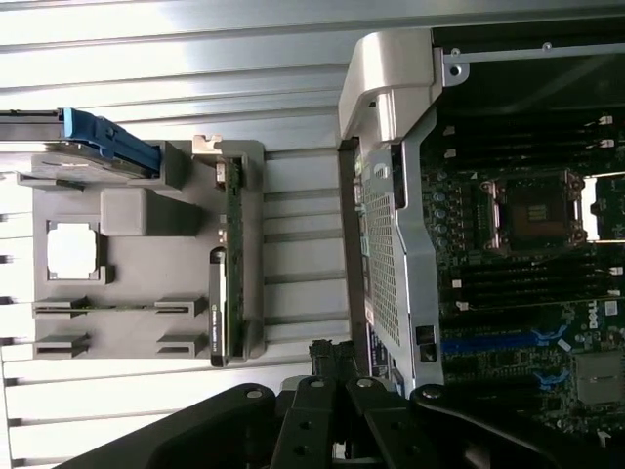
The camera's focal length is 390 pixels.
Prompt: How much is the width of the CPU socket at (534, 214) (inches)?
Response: 3.3 in

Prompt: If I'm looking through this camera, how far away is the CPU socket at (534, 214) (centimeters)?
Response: 35.4 cm

